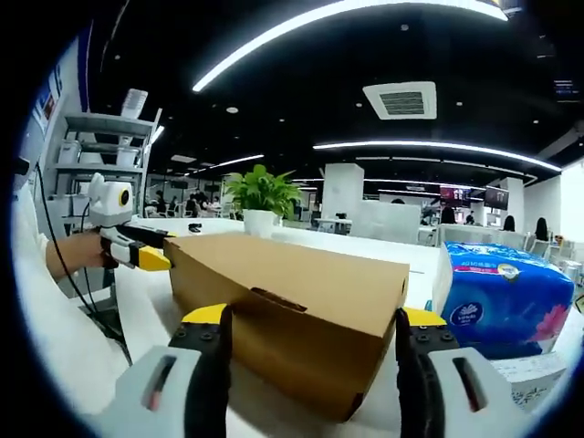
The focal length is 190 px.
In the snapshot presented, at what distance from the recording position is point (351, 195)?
5.119 m

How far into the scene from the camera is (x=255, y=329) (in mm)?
111

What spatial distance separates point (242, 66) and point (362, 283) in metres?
2.805

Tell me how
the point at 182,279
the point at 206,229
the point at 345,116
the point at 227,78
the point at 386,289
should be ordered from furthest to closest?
the point at 345,116
the point at 227,78
the point at 206,229
the point at 182,279
the point at 386,289

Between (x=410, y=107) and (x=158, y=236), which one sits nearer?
(x=158, y=236)

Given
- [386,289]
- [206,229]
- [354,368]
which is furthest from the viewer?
[206,229]

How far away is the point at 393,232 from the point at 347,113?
257.0 cm

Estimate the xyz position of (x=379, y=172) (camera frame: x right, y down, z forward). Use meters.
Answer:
(2.070, -1.445, 5.143)

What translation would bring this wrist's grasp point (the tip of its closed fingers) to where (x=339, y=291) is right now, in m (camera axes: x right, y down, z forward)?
(0.010, -0.010, -0.008)

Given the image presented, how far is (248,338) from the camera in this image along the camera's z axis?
0.117m

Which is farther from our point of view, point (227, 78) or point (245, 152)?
point (245, 152)

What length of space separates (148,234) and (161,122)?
4.460 metres

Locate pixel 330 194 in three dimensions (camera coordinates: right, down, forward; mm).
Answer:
(643, -746, 5195)

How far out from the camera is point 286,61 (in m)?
1.745

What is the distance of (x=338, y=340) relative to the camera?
7.8 cm

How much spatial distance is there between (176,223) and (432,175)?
5838 mm

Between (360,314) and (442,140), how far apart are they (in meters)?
4.245

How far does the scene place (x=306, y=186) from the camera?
5.265 metres

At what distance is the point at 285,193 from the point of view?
0.872 m

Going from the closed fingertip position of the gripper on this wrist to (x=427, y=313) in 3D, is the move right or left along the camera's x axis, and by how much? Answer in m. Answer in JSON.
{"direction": "right", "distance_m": 0.058}

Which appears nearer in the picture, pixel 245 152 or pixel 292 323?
pixel 292 323

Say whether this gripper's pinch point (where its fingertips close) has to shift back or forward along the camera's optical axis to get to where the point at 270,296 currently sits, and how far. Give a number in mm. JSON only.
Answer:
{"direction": "back", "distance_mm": 22}

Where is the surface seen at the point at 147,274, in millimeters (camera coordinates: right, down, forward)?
(-319, 104, 274)

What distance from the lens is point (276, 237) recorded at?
0.919m

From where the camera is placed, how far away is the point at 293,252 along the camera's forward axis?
221mm

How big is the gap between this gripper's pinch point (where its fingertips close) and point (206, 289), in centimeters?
10.2

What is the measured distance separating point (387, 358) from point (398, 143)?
13.528ft
